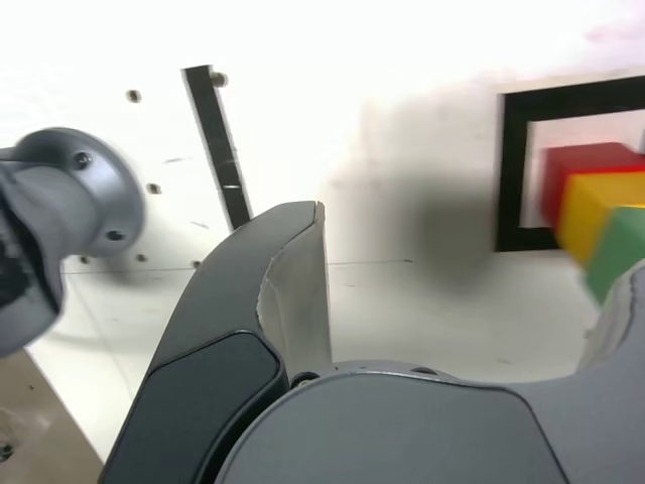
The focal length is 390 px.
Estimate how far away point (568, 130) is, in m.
0.23
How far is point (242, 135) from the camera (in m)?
0.26
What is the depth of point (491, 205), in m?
0.26
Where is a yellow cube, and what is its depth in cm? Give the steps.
Position in the image: (592, 196)
Opposite edges: (558, 241), (624, 172)
Size in the image = sqrt((624 - 558)**2 + (241 - 172)**2) = 95 px
Actual size ~ 4.7 cm
Distance from the camera = focal length * actual size / size in the image = 390 * 4.7 / 95 = 19.3 cm
